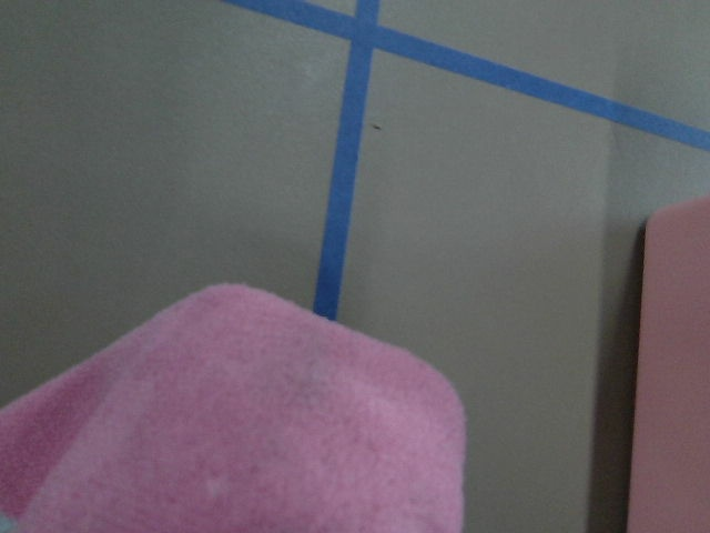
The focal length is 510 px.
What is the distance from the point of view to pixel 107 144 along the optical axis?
18.1 centimetres

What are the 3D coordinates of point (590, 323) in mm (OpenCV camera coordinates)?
(110, 28, 241)

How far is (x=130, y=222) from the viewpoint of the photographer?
0.182m

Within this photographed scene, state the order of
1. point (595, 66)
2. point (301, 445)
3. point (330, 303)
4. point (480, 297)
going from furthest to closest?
1. point (595, 66)
2. point (480, 297)
3. point (330, 303)
4. point (301, 445)

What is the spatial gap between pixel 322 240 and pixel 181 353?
0.340 feet

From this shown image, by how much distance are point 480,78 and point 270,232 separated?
0.118 metres

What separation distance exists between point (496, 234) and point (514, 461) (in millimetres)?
100

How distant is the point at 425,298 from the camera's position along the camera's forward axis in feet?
0.708

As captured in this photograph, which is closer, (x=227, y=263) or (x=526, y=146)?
(x=227, y=263)

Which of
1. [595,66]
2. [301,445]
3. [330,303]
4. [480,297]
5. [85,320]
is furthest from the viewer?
[595,66]

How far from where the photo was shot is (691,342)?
21.8 cm

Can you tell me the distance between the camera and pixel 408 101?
21.8 cm

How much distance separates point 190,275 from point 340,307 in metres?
0.058

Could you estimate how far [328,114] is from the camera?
0.678 ft

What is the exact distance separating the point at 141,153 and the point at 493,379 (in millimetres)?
168

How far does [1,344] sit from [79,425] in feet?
0.294

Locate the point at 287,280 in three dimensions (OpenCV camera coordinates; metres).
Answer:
(-0.026, 0.006, 0.198)

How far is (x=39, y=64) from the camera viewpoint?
6.92 inches

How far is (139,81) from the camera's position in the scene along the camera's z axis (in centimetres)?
18.5

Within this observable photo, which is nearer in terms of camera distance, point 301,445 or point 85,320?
point 301,445

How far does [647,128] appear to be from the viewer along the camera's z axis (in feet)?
0.845

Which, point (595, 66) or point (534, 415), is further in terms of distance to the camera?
point (595, 66)

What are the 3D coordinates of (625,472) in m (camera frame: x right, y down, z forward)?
(0.127, 0.098, 0.242)
